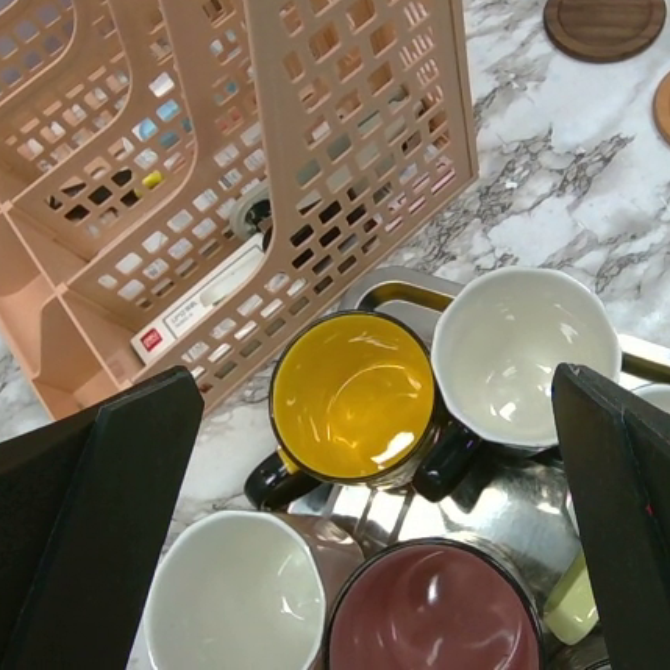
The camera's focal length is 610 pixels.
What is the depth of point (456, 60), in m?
0.325
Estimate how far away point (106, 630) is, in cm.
10.3
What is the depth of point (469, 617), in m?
0.260
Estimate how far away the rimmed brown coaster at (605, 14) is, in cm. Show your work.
Real span ≈ 8.9 cm
Edge pixels: (544, 15), (664, 15)
Apparent span = 664 - 544 = 120 px
Distance from the camera = focal length · real span / apparent span = 610 · 8.9 / 120 = 45.2 cm
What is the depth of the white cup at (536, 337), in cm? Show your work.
Real span ≈ 8.3 cm
Edge pixels: (458, 419), (585, 288)
Apparent span = √((585 - 458)² + (419 - 288)²) = 182 px
Distance from the camera = focal length · real span / apparent span = 610 · 8.3 / 182 = 27.8 cm
